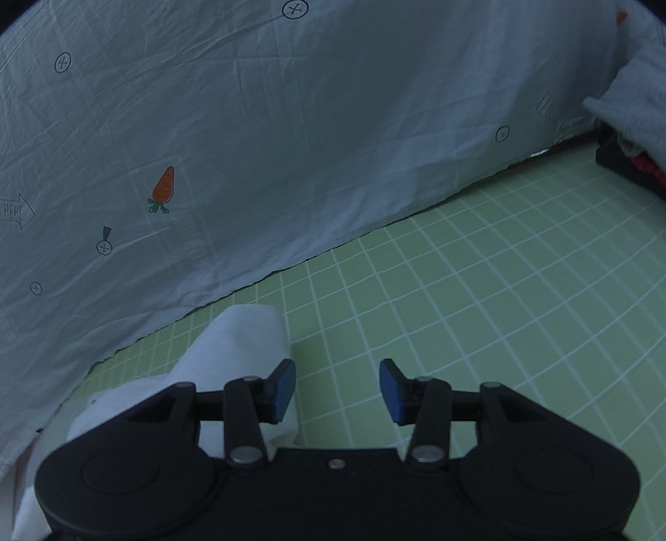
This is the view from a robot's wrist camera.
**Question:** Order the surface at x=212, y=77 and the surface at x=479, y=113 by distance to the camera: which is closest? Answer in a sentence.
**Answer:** Of the surface at x=479, y=113 and the surface at x=212, y=77, the one nearer the lens is the surface at x=212, y=77.

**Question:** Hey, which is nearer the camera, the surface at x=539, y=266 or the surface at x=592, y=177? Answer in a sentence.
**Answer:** Of the surface at x=539, y=266 and the surface at x=592, y=177, nearest the camera position is the surface at x=539, y=266.

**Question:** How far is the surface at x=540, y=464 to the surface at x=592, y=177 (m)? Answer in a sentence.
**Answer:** The distance from the surface at x=540, y=464 to the surface at x=592, y=177 is 0.485m.

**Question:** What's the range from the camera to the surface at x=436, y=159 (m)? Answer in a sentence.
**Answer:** The camera is separated from the surface at x=436, y=159 by 0.363m.

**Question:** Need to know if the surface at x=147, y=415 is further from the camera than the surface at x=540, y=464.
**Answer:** Yes

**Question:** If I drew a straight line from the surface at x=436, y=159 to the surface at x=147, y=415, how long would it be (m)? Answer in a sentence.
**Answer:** Between the surface at x=436, y=159 and the surface at x=147, y=415, the distance is 0.397m.

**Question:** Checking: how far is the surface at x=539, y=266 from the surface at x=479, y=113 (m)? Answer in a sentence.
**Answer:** The actual distance between the surface at x=539, y=266 and the surface at x=479, y=113 is close to 0.216m.

